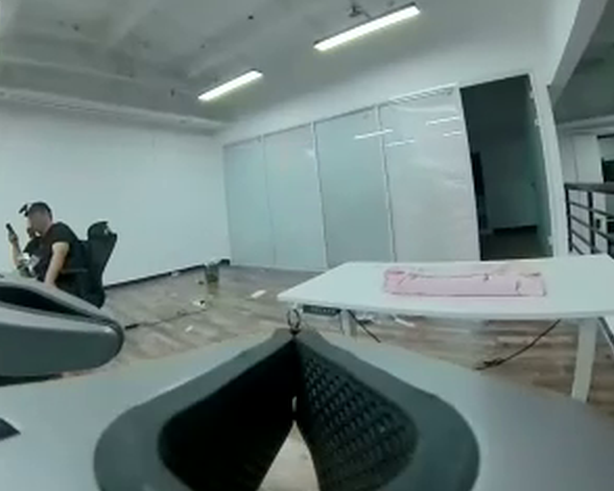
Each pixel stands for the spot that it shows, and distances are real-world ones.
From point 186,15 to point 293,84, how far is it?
203.7 cm

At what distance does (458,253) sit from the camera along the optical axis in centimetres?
387.0

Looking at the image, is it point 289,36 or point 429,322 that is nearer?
point 429,322

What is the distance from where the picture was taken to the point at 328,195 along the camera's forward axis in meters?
4.741

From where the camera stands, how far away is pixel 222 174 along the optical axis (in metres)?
6.003

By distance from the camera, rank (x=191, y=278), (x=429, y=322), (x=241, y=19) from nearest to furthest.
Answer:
(x=429, y=322) → (x=241, y=19) → (x=191, y=278)

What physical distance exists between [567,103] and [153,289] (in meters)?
7.932

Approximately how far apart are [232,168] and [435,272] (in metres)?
5.318

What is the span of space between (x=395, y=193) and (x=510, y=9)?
285.8 cm

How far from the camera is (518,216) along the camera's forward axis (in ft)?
18.880

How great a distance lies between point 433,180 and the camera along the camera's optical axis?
387.8 centimetres

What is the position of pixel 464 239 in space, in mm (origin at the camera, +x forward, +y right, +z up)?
(3797, 2017, 33)

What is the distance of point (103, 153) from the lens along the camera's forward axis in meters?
4.246

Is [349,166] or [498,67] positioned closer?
[498,67]

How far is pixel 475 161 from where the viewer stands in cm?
600.6

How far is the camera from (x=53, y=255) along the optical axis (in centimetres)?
214.5

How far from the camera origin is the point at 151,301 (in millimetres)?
3800

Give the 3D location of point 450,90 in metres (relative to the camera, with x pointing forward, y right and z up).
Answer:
(3.516, 1.894, 1.947)

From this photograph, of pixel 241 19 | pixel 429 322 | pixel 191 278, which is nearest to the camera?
pixel 429 322

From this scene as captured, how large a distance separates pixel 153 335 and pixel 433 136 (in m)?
3.954

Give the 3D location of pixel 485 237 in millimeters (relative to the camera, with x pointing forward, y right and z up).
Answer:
(5731, 3511, 71)

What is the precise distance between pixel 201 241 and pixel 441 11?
17.849ft
